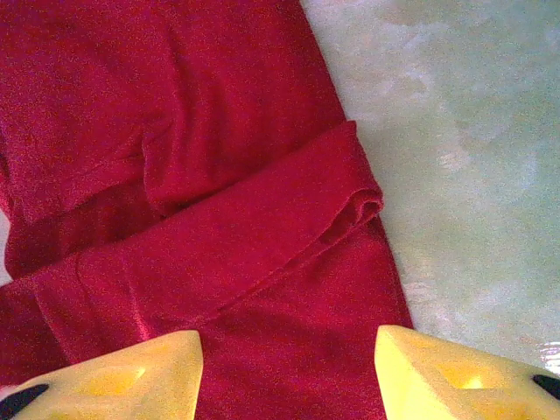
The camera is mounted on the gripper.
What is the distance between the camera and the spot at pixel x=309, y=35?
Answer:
14.4 cm, roughly.
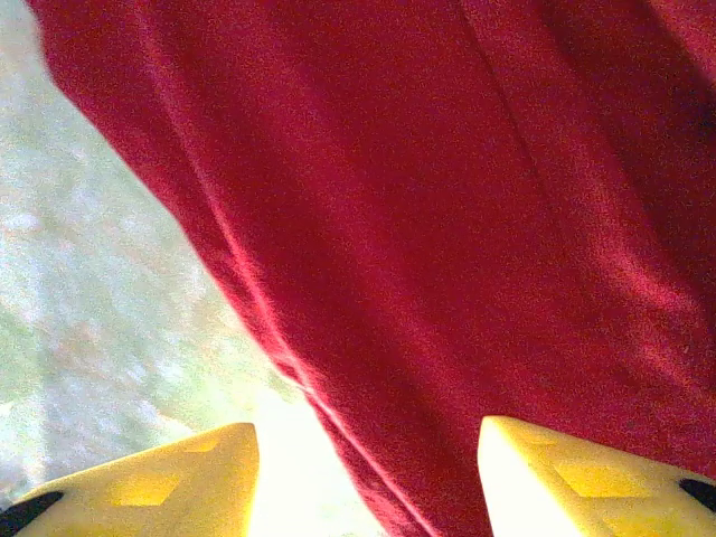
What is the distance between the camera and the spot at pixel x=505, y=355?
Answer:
11.0 cm, roughly.
